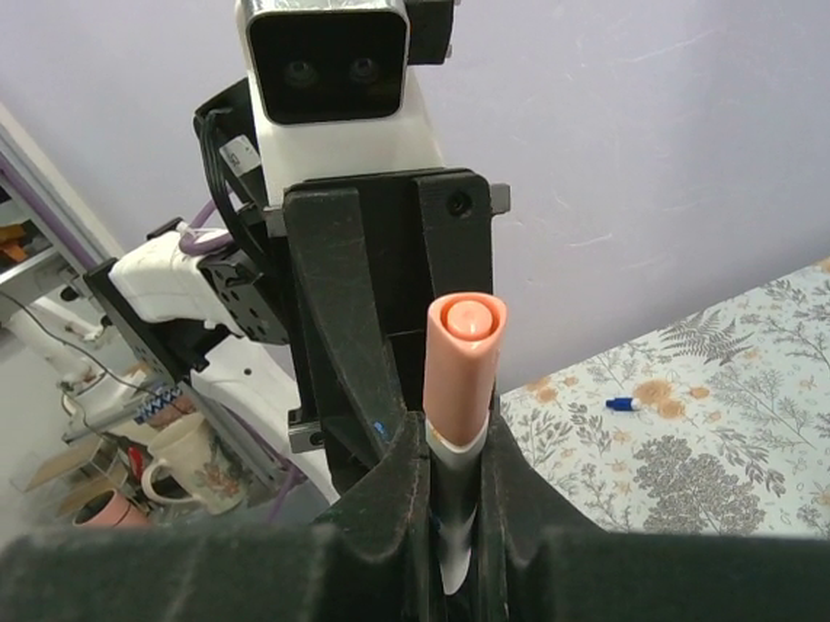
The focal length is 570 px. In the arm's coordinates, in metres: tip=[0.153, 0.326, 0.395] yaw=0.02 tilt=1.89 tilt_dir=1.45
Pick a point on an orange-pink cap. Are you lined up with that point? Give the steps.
Orange-pink cap: at (467, 323)
Where the gripper would land if it went straight down: below the image
Gap right in the image: about 0.022 m
Gap up in the image: about -0.043 m (as if seen from straight overhead; perspective puts the point's pixel above the landing spot)
Image right, in the arm's axes = (cos(yaw), sin(yaw)) = (cos(0.02), sin(0.02)) = (1.000, 0.020)
Image up, in the arm's axes = (-sin(yaw), cos(yaw)) = (-0.020, 1.000)
Move = gap right * image right + gap up * image up = 0.022 * (1.000, 0.020) + (-0.043) * (-0.020, 1.000) = (0.023, -0.043) m
Target = tip + move = (0.153, 0.326) + (0.023, -0.043) = (0.176, 0.283) m
Distance to move = sqrt(0.023^2 + (-0.043)^2) = 0.049 m
Lined up (within 0.02 m)? 0.049 >= 0.02, so no
